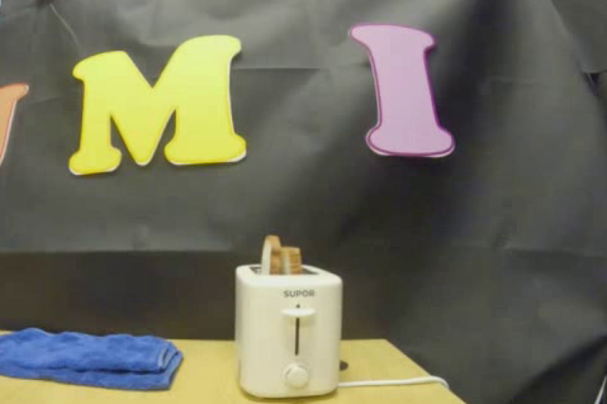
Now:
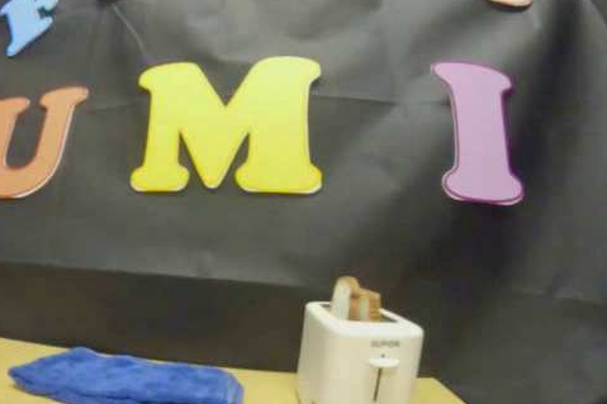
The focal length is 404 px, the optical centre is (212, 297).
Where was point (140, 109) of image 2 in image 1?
[74, 98]
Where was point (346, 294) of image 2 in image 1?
[268, 252]
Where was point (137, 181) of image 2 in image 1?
[75, 166]
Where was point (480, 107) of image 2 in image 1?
[402, 65]
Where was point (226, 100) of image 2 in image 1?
[153, 82]
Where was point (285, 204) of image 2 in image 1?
[213, 174]
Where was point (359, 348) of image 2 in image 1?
[273, 300]
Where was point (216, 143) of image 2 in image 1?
[145, 123]
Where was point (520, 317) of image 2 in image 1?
[466, 271]
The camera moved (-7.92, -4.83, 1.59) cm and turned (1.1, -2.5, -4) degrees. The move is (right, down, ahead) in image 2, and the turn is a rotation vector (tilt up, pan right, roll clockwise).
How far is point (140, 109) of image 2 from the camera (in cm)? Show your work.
Same point in image 1: (74, 98)
Lens distortion: too large to triangulate
Depth ≈ 74.4 cm
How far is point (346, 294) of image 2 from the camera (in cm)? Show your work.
Same point in image 1: (268, 252)
Lens distortion: too large to triangulate
Depth ≈ 55.1 cm
